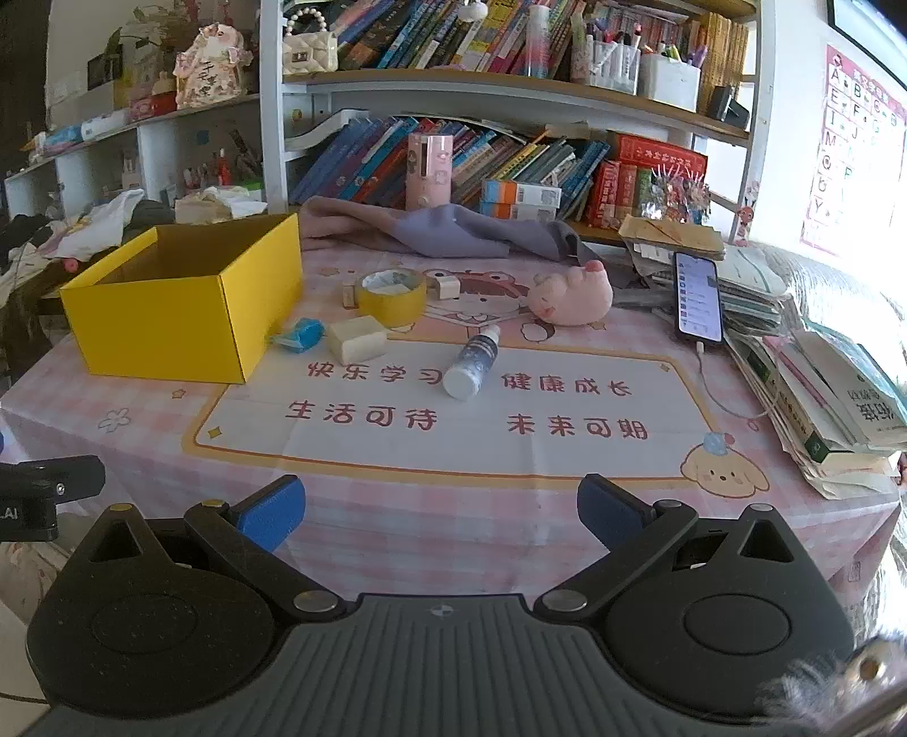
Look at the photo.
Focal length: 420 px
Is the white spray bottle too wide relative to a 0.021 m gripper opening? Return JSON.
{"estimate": true}
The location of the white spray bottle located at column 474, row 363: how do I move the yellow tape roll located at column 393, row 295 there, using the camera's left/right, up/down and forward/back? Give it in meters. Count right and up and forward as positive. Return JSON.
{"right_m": 0.084, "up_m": -0.080, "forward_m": -0.088}
